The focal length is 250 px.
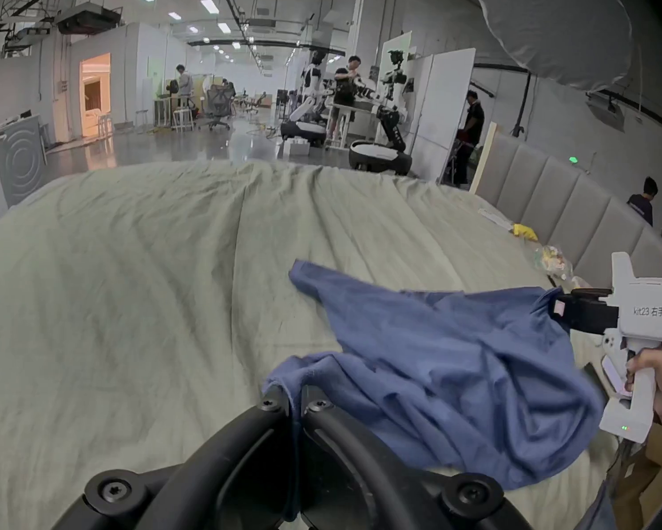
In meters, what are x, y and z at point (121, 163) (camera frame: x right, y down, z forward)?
(-2.773, -1.460, 2.458)

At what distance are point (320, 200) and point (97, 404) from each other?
593 millimetres

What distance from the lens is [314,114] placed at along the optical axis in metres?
3.66

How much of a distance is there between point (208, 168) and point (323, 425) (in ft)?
2.74

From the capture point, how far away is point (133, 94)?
3925mm

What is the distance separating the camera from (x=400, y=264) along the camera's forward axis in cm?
45.4

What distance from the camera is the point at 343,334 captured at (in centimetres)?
28.3

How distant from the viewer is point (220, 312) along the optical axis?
0.28m

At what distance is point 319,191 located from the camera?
2.210 ft

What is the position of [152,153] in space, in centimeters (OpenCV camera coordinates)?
(-253.9, -171.0, 285.7)

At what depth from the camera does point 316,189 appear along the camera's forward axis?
68.3 centimetres

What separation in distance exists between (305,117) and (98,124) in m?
4.91

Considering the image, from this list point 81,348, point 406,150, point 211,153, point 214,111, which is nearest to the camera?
point 81,348

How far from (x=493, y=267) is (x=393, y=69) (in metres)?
2.73

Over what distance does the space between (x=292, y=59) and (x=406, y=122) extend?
13.412ft

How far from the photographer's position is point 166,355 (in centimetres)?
21.3

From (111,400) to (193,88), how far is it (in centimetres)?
656.1

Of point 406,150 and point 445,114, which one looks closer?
point 445,114

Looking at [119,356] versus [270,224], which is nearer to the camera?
[119,356]

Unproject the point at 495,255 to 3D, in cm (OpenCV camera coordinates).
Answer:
(45.2, -3.1, 60.6)

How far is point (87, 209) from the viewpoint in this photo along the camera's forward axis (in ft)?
1.33

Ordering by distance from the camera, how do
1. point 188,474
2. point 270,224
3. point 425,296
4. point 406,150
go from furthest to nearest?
point 406,150
point 270,224
point 425,296
point 188,474

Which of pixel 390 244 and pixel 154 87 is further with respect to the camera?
pixel 154 87
